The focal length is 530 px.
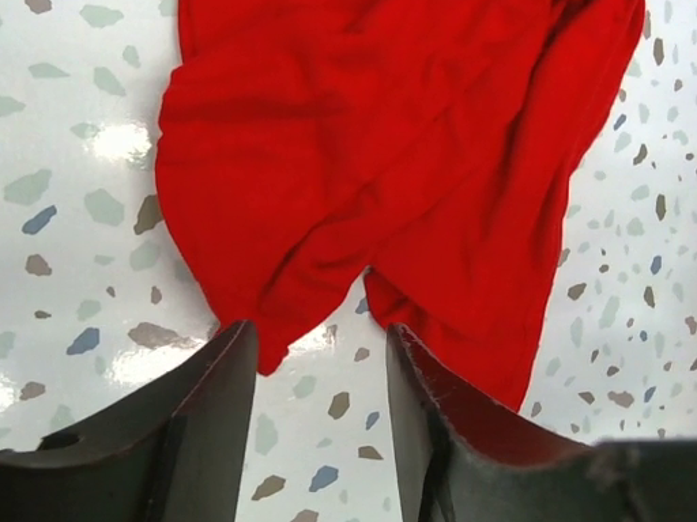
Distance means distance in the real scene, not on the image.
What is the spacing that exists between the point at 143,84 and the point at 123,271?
87 mm

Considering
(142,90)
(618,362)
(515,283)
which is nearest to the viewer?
(142,90)

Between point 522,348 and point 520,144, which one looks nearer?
point 520,144

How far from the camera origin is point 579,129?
0.329 metres

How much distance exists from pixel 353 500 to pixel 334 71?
0.238m

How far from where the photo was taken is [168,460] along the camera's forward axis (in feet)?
0.231

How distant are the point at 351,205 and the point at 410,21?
0.101 metres

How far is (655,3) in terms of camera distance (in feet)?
1.281

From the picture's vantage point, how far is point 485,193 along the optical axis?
1.010 ft

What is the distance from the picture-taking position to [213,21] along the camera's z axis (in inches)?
9.63

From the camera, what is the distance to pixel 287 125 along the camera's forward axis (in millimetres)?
253

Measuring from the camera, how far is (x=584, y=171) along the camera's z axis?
373 millimetres

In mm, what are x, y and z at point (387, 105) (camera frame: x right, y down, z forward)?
(20, -81, 273)

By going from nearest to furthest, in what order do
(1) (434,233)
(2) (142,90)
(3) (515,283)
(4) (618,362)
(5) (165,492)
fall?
(5) (165,492) < (2) (142,90) < (1) (434,233) < (3) (515,283) < (4) (618,362)

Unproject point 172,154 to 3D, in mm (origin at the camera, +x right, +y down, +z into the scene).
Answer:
(-80, -48, 238)

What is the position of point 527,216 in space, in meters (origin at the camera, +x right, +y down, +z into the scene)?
(0.110, -0.027, 0.324)

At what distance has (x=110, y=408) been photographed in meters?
0.088

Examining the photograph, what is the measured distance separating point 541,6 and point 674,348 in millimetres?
304

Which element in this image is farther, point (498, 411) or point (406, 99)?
point (406, 99)

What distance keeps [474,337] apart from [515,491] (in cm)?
27.6

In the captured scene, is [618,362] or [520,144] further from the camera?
[618,362]

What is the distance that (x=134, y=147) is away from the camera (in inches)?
9.57

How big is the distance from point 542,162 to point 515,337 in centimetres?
11.5
